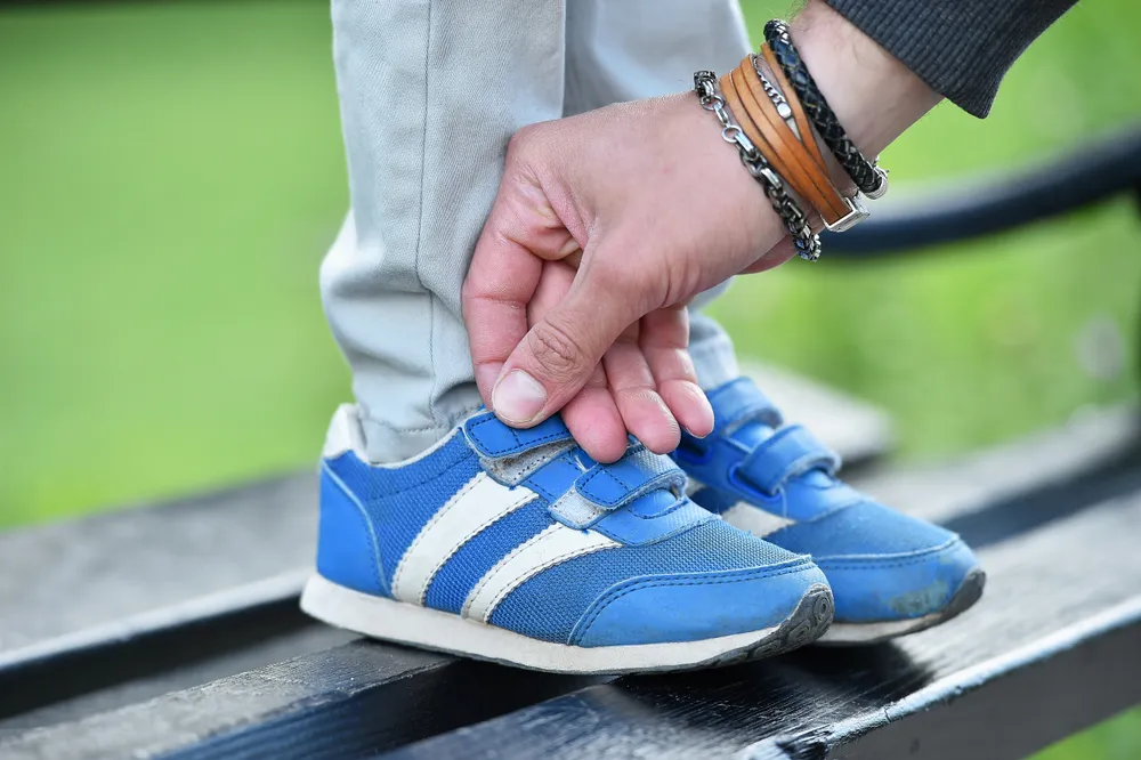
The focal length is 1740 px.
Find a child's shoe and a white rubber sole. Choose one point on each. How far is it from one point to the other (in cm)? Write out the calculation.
Child's shoe: at (548, 556), depth ≈ 59.9 cm
White rubber sole: at (548, 653), depth ≈ 60.1 cm
Difference across the image ≈ 3.4 cm
Depth difference = 60.1 - 59.9 = 0.2 cm
Total distance = √(difference across the image² + depth difference²) = √(3.4² + 0.2²) = 3.4 cm
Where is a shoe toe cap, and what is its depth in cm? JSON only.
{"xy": [702, 606], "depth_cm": 57.8}
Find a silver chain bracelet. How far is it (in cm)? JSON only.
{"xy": [758, 169], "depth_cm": 56.5}
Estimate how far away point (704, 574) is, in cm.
58.3
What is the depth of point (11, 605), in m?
0.749
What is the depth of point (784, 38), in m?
0.572
